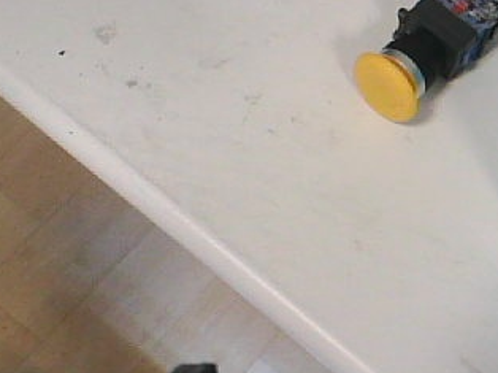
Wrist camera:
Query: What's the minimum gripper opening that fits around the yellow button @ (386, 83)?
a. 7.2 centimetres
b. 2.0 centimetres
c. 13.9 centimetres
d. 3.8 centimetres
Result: d
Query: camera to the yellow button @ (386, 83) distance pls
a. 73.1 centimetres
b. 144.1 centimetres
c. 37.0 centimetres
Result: c
